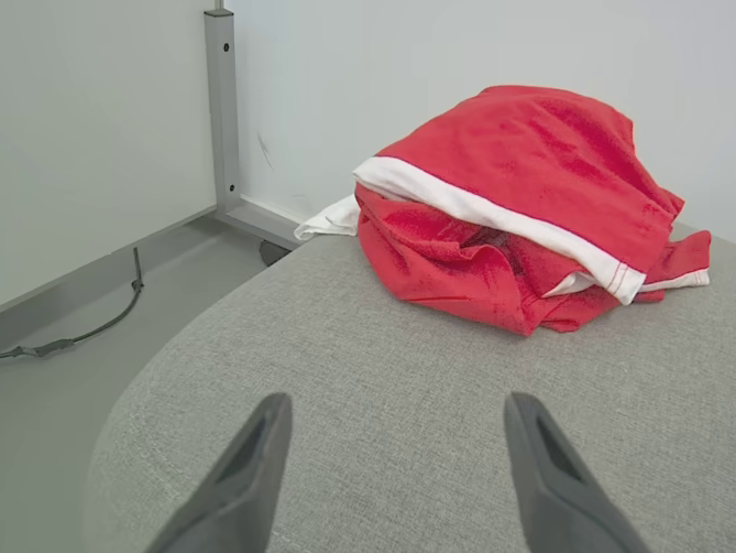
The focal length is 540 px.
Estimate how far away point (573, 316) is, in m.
0.326
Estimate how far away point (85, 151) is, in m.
0.690
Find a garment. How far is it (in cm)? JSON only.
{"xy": [517, 213], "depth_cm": 32.8}
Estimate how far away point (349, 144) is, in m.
0.820
